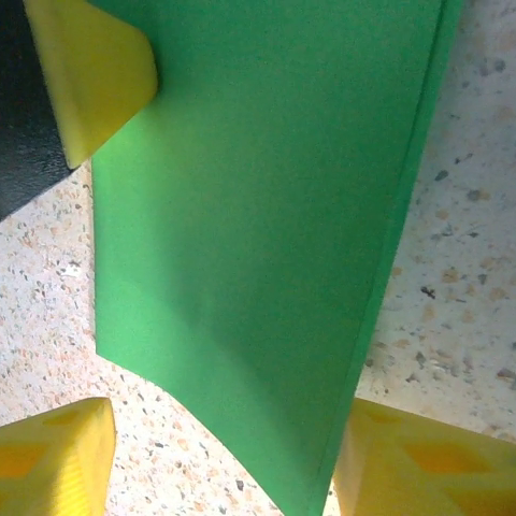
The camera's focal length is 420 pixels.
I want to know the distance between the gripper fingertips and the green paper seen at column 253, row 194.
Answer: 5.2 cm away.
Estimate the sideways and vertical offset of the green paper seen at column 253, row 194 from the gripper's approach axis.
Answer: Shift 0.8 cm to the right and 4.3 cm up.
